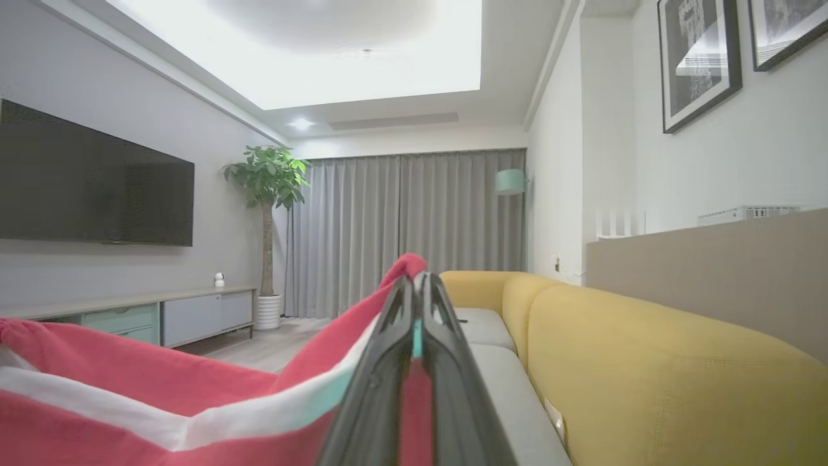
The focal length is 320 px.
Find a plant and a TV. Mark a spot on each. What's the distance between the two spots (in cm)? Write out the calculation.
Plant: pixel (267, 187), depth ~ 339.4 cm
TV: pixel (96, 187), depth ~ 195.2 cm
Offset across the image ~ 55.0 cm
Depth offset = 339.4 - 195.2 = 144.2 cm
Distance = sqrt(offset across the image**2 + depth offset**2) = sqrt(55.0**2 + 144.2**2) = 154.3 cm
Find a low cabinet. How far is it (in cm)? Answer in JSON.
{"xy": [161, 316], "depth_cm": 213.6}
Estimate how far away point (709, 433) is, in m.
0.44
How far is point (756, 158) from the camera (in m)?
0.92
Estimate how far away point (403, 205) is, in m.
3.96
